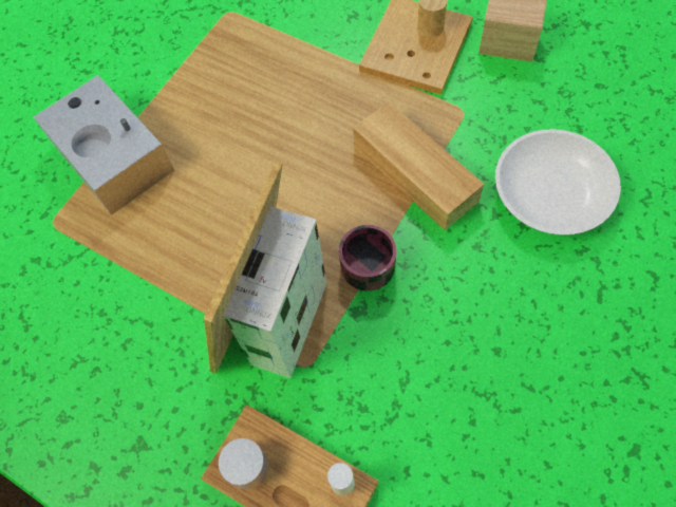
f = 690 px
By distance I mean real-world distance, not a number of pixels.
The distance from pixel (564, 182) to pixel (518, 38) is 136 millimetres.
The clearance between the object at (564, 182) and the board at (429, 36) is 84 millimetres.
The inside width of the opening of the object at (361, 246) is 38 millimetres.
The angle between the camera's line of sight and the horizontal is 64 degrees.
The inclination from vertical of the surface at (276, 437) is 90 degrees.
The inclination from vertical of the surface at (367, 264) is 90 degrees.
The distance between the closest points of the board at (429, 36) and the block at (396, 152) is 42 millimetres.
